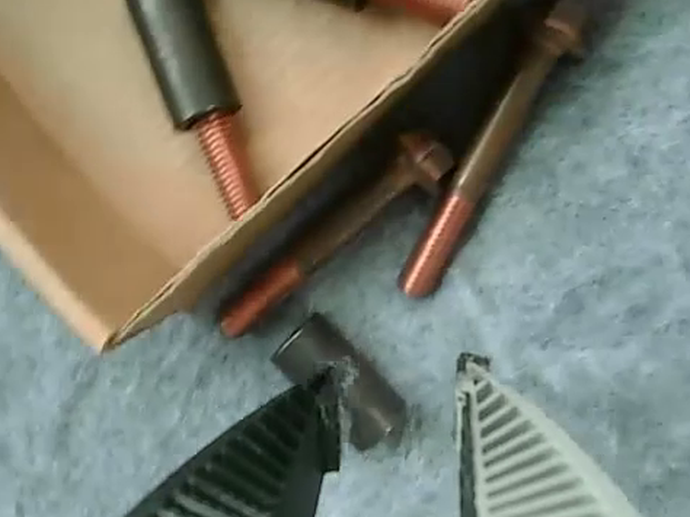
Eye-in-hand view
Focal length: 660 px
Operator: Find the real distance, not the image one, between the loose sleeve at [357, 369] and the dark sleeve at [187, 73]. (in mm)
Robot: 83
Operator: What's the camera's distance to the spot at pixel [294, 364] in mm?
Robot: 172
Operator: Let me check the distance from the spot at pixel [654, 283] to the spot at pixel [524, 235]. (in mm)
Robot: 33
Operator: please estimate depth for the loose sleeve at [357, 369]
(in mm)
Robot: 169
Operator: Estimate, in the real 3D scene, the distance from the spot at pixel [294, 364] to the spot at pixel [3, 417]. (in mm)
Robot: 97
